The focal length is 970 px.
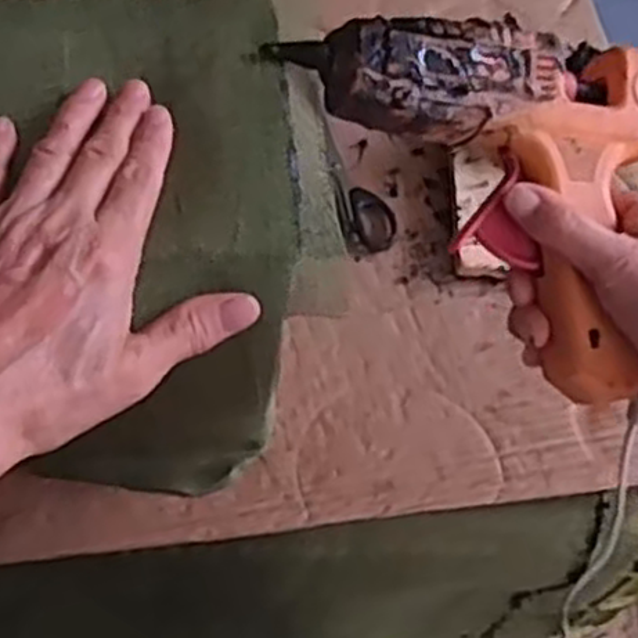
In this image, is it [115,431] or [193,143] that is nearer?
[193,143]

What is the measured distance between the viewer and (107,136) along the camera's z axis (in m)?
0.38

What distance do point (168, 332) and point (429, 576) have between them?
381 mm

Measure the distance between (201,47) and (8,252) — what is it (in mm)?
137

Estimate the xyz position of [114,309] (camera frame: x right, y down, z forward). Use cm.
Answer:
(-7.4, -0.4, 34.3)

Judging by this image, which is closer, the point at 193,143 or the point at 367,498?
the point at 193,143

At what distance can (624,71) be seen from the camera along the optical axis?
459 mm

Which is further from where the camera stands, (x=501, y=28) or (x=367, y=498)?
(x=367, y=498)

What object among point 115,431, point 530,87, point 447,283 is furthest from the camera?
point 447,283

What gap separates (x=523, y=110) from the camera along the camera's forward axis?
435mm

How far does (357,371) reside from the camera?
24.79 inches

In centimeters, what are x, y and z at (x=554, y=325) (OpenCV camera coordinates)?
(10.2, 0.2, 44.7)

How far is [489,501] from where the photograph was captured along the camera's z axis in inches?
23.40

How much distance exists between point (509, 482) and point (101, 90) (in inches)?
13.56

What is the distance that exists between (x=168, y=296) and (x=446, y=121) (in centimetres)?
15.0

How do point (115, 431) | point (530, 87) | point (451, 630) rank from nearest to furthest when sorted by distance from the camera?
1. point (530, 87)
2. point (115, 431)
3. point (451, 630)

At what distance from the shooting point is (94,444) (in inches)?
22.45

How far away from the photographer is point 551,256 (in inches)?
17.47

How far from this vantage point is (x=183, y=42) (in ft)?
1.36

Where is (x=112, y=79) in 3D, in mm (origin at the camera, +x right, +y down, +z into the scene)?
(-89, -103, 407)

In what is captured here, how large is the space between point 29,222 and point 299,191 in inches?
4.25

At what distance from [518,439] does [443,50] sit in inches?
10.80

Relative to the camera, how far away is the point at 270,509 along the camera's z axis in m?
0.58
